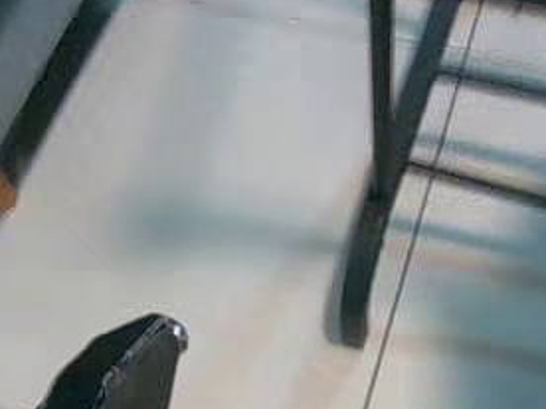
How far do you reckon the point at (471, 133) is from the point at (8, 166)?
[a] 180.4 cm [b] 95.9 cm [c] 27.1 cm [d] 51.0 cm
d
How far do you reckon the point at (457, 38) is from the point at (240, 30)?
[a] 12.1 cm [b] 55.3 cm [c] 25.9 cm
c
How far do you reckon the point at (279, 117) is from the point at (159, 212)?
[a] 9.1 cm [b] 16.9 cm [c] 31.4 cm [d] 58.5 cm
b
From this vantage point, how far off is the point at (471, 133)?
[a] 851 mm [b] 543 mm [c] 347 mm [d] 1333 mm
a
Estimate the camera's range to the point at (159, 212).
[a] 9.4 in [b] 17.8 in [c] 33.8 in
c
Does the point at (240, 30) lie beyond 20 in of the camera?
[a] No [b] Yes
b
